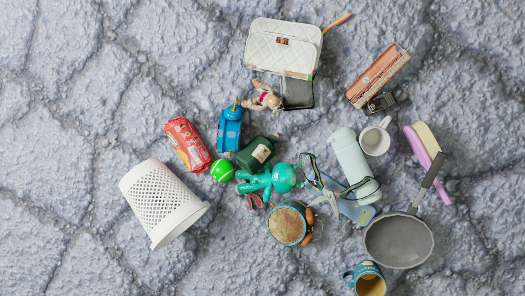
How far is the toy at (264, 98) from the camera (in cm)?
99.9
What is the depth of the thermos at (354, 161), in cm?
99.1
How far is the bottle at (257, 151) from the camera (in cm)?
102.0
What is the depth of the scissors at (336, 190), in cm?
97.2
